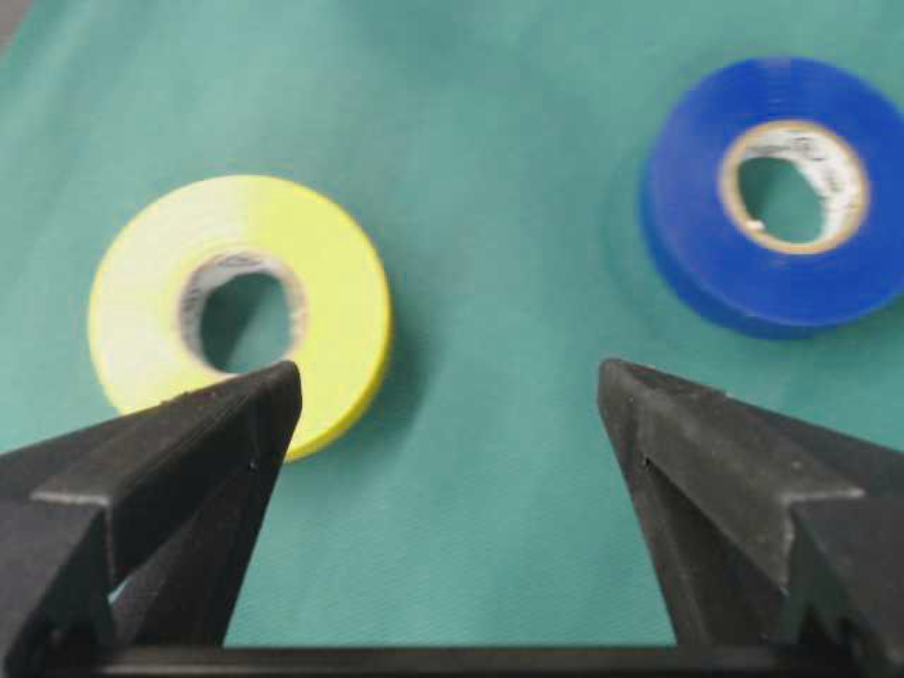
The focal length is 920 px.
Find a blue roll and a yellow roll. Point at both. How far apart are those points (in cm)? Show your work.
Blue roll: pixel (692, 240), depth ≈ 22.9 cm
Yellow roll: pixel (341, 297), depth ≈ 22.6 cm
Gap across the image ≈ 8.8 cm
Depth gap = 22.9 - 22.6 = 0.3 cm
Total distance = √(gap across the image² + depth gap²) = √(8.8² + 0.3²) = 8.8 cm
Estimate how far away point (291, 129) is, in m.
0.261
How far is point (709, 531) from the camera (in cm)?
12.5
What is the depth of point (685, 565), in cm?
12.2
